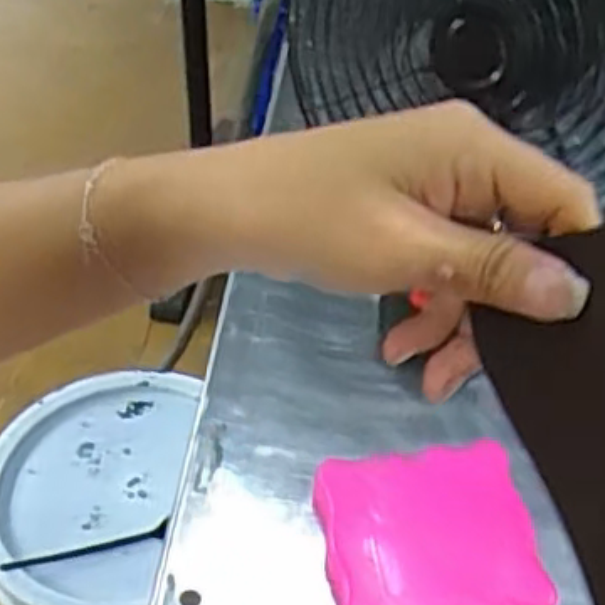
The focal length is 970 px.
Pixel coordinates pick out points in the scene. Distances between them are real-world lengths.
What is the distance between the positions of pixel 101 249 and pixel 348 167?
0.314 feet

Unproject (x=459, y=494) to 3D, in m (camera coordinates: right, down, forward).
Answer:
(0.081, 0.099, 0.496)

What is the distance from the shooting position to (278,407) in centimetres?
56.3

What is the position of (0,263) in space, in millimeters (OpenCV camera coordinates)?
(-108, -14, 354)

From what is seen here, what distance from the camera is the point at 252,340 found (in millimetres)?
605

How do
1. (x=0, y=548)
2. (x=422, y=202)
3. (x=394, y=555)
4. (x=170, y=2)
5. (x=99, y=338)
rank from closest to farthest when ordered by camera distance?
(x=422, y=202), (x=394, y=555), (x=0, y=548), (x=99, y=338), (x=170, y=2)

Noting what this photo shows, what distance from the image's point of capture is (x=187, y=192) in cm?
29.7

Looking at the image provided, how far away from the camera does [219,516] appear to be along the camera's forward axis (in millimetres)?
509

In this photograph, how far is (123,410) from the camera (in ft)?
3.475

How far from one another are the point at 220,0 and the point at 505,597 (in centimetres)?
214.0

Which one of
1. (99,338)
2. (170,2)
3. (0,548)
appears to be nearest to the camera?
(0,548)

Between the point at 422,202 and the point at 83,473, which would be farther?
the point at 83,473

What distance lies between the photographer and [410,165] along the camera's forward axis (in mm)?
277

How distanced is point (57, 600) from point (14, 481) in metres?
0.139

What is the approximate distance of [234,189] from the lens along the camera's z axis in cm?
28.6

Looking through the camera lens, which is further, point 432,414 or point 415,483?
point 432,414

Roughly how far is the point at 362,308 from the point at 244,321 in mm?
76

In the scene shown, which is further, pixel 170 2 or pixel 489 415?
pixel 170 2

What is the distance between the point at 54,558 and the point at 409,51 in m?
0.655

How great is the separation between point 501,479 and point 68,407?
66.5 centimetres

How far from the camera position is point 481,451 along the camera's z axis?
0.512m

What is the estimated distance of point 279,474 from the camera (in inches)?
20.78

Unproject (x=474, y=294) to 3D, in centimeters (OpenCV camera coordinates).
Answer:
(5.0, -0.2, 28.0)
